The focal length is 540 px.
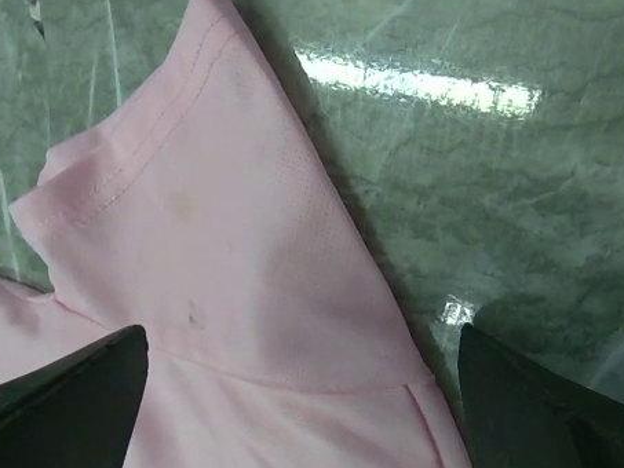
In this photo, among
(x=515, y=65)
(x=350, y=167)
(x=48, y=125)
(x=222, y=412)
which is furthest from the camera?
(x=48, y=125)

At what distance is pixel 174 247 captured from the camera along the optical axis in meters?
0.203

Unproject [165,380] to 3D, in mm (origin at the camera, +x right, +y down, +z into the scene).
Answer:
(-61, 61, 224)

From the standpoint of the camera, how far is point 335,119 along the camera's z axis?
15.8 cm

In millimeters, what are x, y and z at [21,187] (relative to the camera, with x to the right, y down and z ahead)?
(-138, -22, 260)

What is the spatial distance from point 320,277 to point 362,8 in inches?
3.01

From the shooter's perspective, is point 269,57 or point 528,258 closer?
point 528,258

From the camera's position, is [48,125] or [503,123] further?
[48,125]

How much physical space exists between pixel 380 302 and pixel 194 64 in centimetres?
9.4

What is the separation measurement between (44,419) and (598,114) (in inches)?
5.05

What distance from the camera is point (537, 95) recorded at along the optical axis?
12.7cm

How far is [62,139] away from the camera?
0.767 ft

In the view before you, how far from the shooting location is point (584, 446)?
0.074 metres

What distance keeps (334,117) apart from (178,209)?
0.072 m

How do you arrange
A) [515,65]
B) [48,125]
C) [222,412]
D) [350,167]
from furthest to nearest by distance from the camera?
[48,125]
[222,412]
[350,167]
[515,65]

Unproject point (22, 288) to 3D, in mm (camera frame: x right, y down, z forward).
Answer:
(-150, 28, 279)

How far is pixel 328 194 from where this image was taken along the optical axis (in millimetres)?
160

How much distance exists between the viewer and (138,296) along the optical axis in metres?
0.218

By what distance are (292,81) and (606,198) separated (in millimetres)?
91

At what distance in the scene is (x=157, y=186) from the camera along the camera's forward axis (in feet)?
0.660

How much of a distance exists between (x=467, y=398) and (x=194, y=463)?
14.6 centimetres

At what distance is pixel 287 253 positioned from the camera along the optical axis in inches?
6.69

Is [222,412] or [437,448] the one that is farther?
[222,412]
